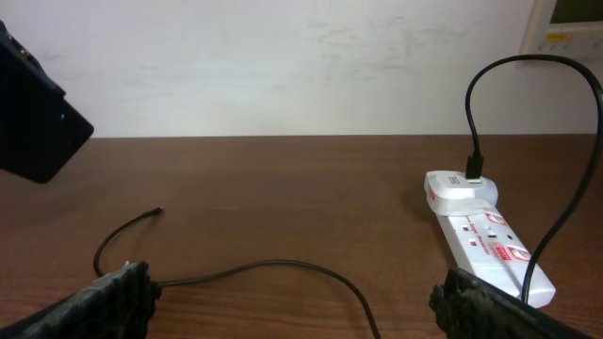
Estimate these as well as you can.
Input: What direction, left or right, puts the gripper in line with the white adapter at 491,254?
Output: right
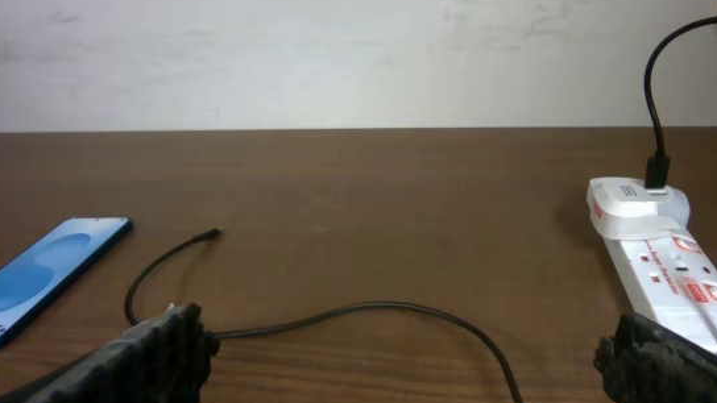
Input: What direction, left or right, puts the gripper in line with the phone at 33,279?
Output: left
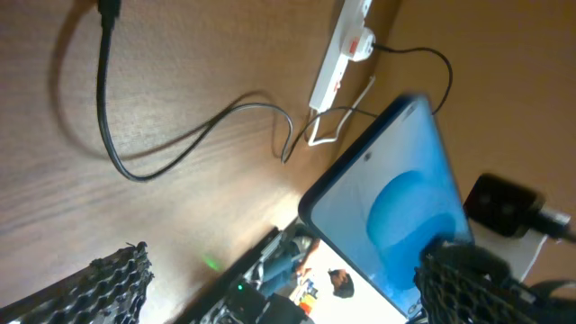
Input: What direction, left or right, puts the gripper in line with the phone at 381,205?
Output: right
